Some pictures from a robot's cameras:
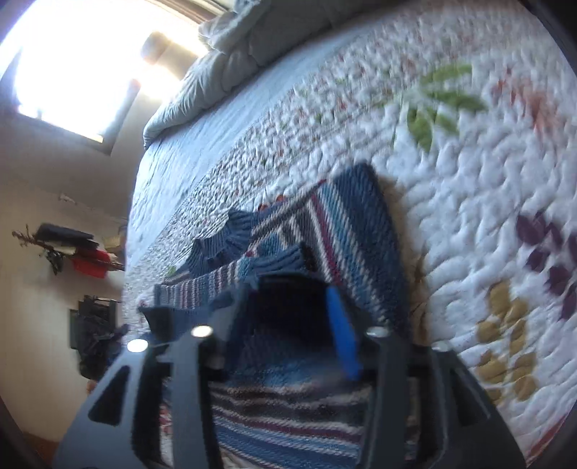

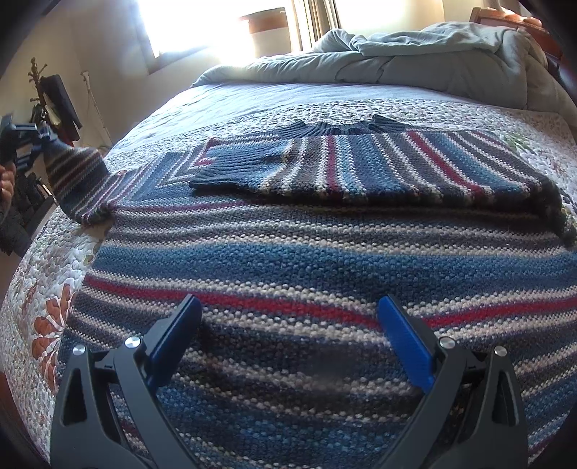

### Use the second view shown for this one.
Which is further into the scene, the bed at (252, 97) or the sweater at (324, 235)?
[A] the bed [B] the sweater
A

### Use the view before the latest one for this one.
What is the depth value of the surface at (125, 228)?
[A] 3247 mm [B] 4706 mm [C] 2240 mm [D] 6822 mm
C

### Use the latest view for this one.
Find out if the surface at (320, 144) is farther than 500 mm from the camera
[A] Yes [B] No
B

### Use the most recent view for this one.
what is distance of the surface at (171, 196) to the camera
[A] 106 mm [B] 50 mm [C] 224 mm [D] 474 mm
C

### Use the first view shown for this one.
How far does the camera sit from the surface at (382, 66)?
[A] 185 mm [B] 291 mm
A

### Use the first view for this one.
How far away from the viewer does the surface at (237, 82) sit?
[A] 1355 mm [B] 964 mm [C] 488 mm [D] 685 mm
C

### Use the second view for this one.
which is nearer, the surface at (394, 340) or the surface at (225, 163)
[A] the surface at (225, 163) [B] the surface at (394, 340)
B

